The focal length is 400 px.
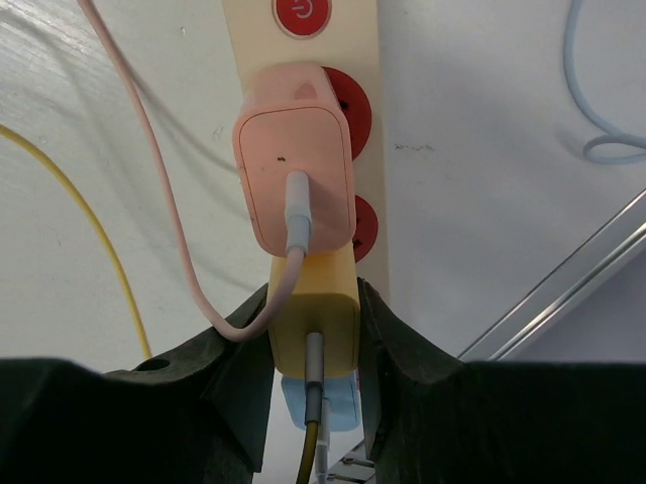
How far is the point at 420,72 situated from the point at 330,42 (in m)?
0.05

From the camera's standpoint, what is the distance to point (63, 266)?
0.609ft

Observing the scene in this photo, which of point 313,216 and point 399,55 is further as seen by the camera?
point 399,55

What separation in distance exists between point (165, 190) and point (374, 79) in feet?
0.33

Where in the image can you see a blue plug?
[340,406]

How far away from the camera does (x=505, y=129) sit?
169 mm

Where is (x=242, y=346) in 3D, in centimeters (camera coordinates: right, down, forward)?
(-1.9, 2.3, 8.4)

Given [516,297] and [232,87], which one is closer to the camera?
[232,87]

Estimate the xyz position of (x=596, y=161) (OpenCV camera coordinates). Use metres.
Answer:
(0.124, -0.037, 0.184)

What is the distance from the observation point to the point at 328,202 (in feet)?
0.34

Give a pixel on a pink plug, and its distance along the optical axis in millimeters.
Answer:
(271, 141), 94 millimeters

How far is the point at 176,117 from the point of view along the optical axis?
0.497 ft

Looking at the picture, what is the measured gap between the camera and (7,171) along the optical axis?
15.7 centimetres

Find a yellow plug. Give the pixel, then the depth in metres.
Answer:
(315, 304), 0.108 metres

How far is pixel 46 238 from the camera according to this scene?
176 mm

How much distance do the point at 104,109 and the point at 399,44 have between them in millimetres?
112

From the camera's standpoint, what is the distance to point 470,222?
0.645 ft

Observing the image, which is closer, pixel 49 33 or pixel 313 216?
pixel 313 216

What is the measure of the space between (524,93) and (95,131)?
0.17m

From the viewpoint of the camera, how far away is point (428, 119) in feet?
0.54
